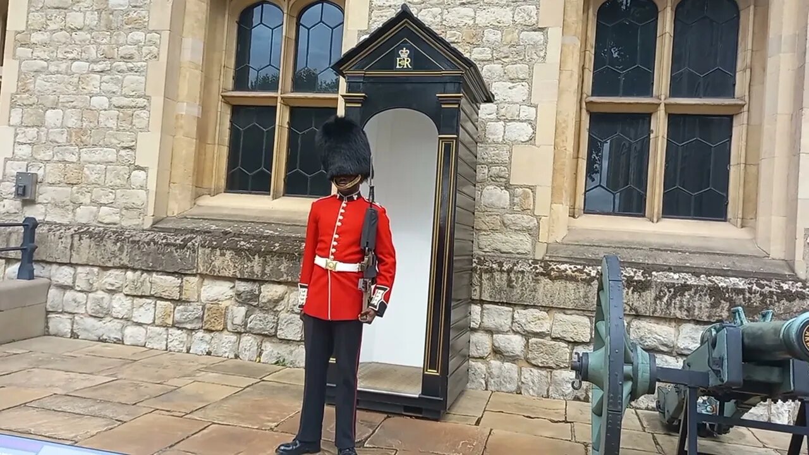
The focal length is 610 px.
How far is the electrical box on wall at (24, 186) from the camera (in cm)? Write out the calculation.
Edge pixels: (26, 171), (26, 200)
Actual size ≈ 25.1 cm
Apparent size = 200 − 171 = 29 px
Distance = focal length × actual size / apparent size = 610 × 25.1 / 29 = 528.0 cm
